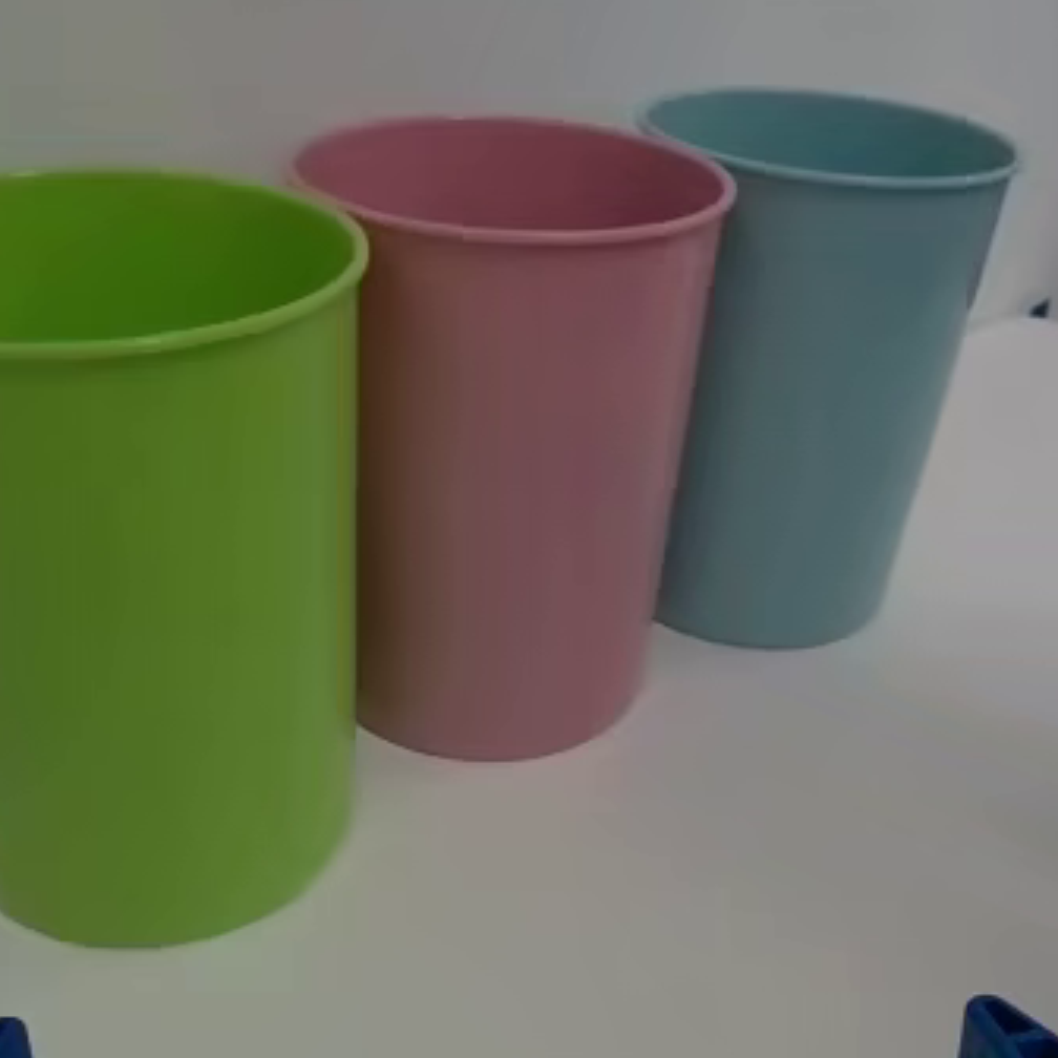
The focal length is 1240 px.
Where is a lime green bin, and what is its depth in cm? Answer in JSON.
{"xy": [111, 495], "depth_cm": 32.7}
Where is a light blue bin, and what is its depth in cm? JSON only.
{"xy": [851, 266], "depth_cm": 48.8}
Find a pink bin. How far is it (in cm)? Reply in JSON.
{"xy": [527, 344], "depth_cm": 41.2}
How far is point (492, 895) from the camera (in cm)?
46.9
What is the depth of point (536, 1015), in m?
0.424
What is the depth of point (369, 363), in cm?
42.6
